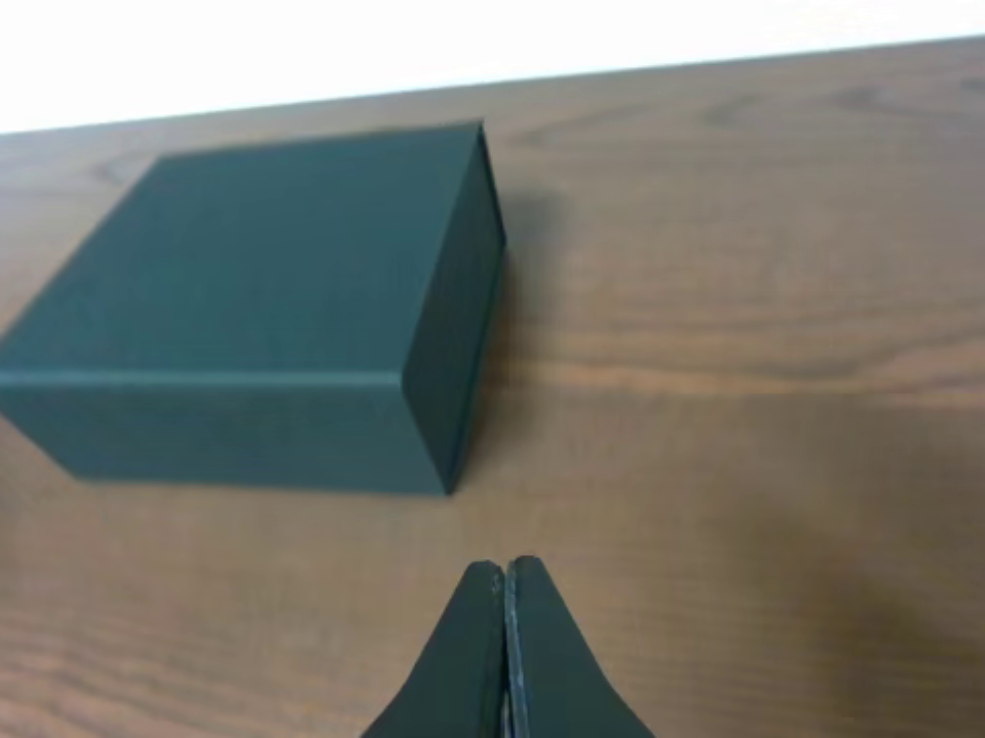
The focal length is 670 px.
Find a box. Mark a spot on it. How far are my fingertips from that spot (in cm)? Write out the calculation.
Where the fingertips would meet: at (493, 610), depth ≈ 9.5 cm
Box: at (243, 349), depth ≈ 26.0 cm
Ahead = object depth − fingertip depth = 26.0 − 9.5 = 16.5 cm
Right of the fingertips ≈ -9.8 cm
Down from the fingertips ≈ -4.1 cm
Straight-line distance = √(ahead² + right² + down²) = √(16.5² + (-9.8)² + (-4.1)²) = 19.6 cm
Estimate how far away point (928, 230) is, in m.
0.354
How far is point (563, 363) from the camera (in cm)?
33.7
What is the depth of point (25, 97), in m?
0.703
